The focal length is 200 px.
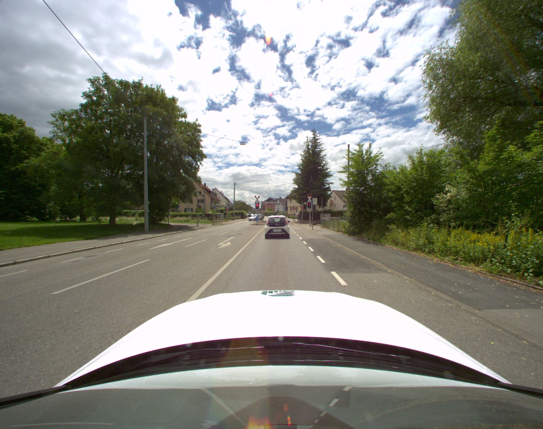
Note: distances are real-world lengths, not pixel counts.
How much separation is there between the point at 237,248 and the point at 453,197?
833cm

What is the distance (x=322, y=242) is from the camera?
35.0ft

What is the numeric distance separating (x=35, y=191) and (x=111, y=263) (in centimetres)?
3427

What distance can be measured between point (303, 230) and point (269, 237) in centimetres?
625

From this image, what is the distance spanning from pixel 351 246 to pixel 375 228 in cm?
337

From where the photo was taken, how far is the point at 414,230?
319 inches

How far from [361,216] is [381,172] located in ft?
9.88

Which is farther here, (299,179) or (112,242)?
(299,179)

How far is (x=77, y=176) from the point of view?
55.8 ft

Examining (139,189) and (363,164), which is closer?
(363,164)

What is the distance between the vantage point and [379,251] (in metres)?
7.79

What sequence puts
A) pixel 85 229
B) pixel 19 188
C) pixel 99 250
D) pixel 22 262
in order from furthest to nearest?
pixel 19 188 → pixel 85 229 → pixel 99 250 → pixel 22 262

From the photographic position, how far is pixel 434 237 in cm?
669

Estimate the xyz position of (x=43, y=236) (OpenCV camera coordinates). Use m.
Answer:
(-14.92, 1.47, 13.09)

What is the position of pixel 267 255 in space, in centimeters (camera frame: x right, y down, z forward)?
(-28, 155, 762)

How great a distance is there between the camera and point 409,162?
8065 millimetres

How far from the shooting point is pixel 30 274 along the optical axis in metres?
5.66

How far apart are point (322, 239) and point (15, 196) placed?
3768cm

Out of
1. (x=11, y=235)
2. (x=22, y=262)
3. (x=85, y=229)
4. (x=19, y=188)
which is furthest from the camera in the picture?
(x=19, y=188)

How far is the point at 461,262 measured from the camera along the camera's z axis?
5507 millimetres

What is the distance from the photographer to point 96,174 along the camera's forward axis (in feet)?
55.0

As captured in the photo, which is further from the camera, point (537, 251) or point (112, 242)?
point (112, 242)

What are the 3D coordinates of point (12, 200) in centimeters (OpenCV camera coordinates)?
(-3255, -152, 2515)
